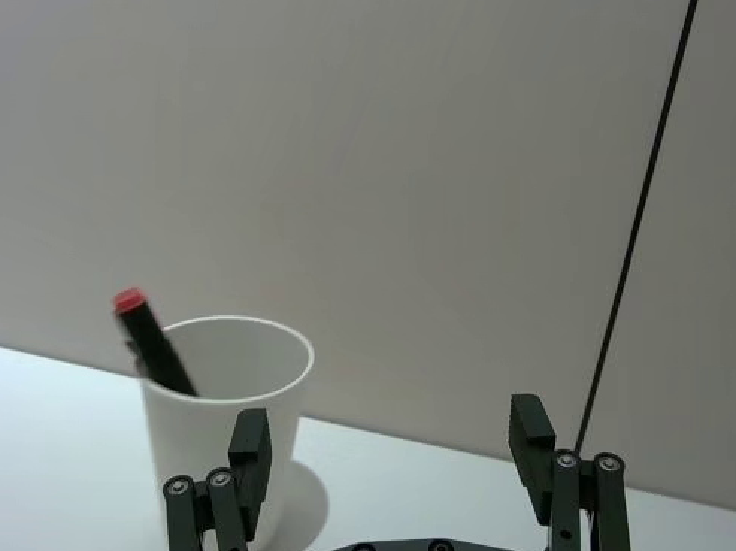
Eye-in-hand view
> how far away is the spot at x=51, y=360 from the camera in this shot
49.7 cm.
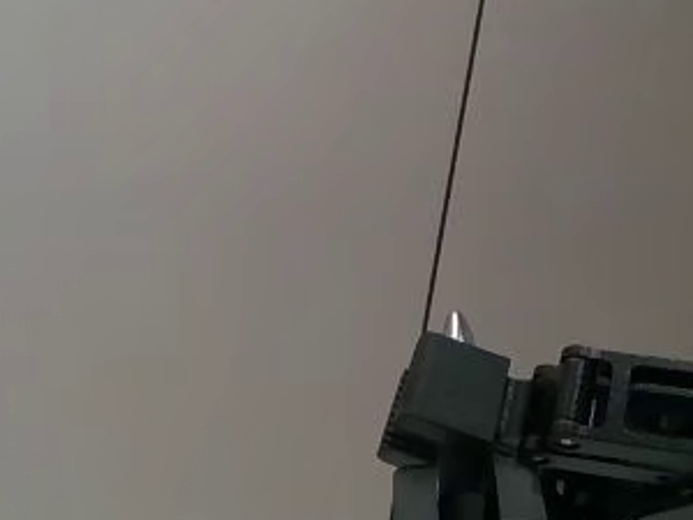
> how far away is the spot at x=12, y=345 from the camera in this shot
39.1 cm.
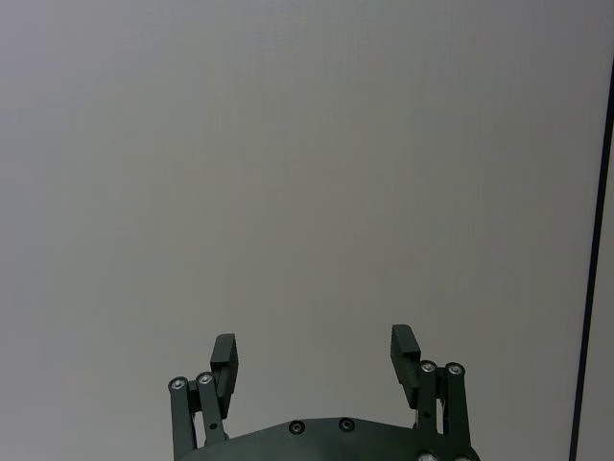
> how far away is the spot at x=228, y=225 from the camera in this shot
27.2 cm.
